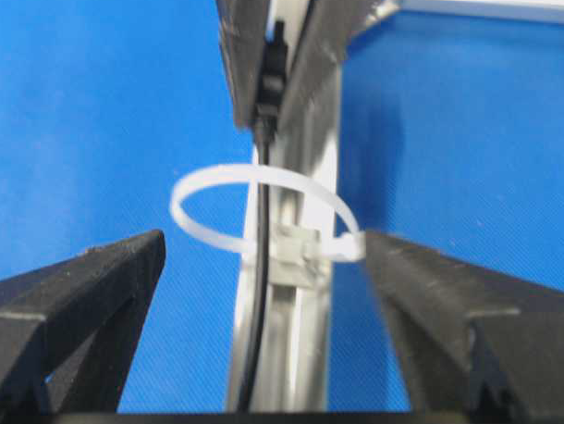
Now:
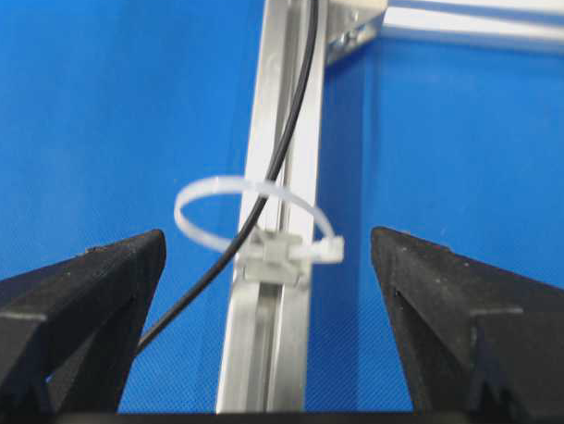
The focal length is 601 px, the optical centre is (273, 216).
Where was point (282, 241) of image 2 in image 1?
[297, 237]
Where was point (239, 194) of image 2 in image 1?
[245, 184]
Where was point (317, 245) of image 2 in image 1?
[338, 242]
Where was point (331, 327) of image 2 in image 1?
[354, 333]
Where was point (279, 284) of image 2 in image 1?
[294, 286]
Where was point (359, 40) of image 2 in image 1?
[380, 13]
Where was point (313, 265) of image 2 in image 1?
[334, 264]
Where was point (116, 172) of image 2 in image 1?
[112, 162]
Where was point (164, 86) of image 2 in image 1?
[165, 67]
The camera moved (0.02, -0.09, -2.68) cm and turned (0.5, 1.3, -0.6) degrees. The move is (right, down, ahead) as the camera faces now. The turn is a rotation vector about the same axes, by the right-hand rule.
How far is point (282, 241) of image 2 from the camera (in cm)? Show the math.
In image 1: (297, 237)
Lens distortion: small
Corrected for the turn = (297, 237) rotated by (-0.5, -1.3, 0.6) degrees = (283, 242)
Parallax in x = 283 - 282 = 1 px, too small to triangulate
Depth ~ 21.3 cm
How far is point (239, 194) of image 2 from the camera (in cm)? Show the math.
In image 1: (245, 184)
Lens distortion: small
Corrected for the turn = (245, 184) rotated by (-0.5, -1.3, 0.6) degrees = (232, 189)
Parallax in x = 232 - 239 = -7 px, too small to triangulate
Depth ~ 26.0 cm
